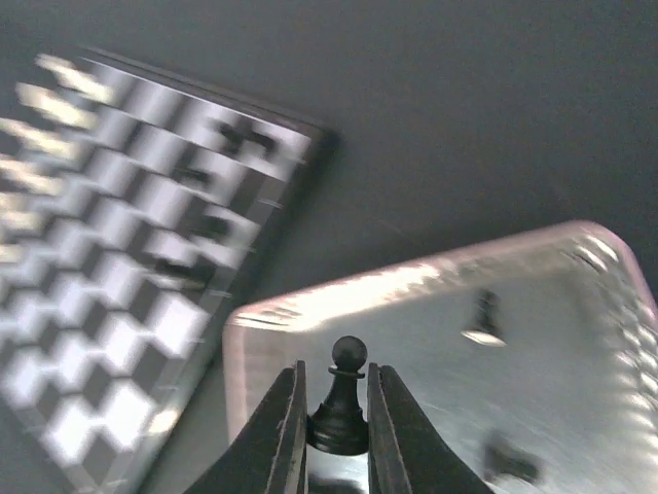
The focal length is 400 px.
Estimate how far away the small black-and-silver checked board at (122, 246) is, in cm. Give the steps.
Physical span ≈ 26.7 cm
Edge pixels: (25, 429), (207, 89)
Span in the image = √((207 − 25)² + (429 − 89)²) = 386 px
Distance from the camera = focal length × physical span / span in the image = 400 × 26.7 / 386 = 27.7 cm
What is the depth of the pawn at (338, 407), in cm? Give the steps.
Physical span ≈ 2.4 cm
Edge pixels: (338, 341), (338, 454)
Span in the image = 454 − 341 = 113 px
Distance from the camera = focal length × physical span / span in the image = 400 × 2.4 / 113 = 8.5 cm
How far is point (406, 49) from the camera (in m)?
0.26
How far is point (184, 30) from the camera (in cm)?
34.3
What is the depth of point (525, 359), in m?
0.19
